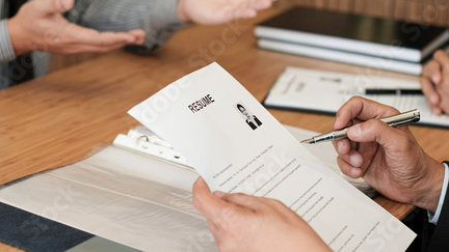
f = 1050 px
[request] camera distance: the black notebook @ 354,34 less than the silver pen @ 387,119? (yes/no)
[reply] no
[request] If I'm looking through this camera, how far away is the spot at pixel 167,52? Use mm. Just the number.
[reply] 1547
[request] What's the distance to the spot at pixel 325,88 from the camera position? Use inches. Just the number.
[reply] 54.2
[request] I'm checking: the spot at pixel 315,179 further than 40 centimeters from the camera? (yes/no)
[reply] yes
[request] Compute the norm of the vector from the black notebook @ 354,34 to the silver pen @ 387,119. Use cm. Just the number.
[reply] 49.3
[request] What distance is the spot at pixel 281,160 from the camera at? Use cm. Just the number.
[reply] 100.8
